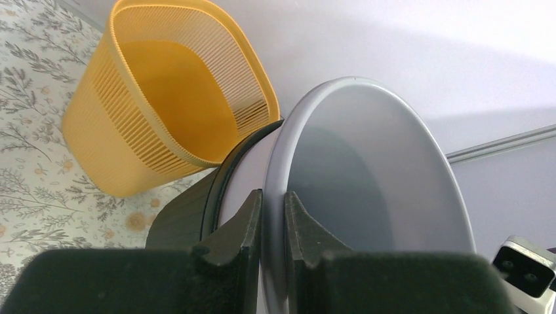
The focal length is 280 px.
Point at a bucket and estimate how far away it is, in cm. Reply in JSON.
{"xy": [174, 97], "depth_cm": 56.4}
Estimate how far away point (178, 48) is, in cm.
50.3
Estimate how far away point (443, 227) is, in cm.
27.6
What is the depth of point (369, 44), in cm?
63.2
